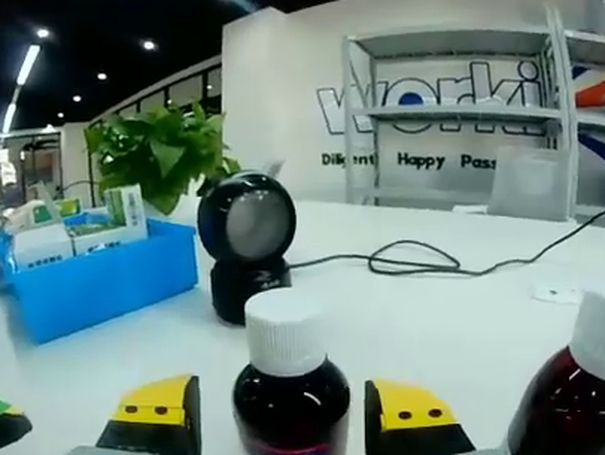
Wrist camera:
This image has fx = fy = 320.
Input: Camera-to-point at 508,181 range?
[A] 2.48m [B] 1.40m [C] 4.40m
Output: [B] 1.40m
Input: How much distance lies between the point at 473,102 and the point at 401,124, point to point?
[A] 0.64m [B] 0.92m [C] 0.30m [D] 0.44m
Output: [A] 0.64m
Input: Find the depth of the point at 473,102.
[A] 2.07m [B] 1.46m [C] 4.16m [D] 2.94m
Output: [A] 2.07m
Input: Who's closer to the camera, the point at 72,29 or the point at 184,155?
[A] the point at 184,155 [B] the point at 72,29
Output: [A] the point at 184,155
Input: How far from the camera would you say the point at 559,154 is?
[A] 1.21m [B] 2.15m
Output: [A] 1.21m
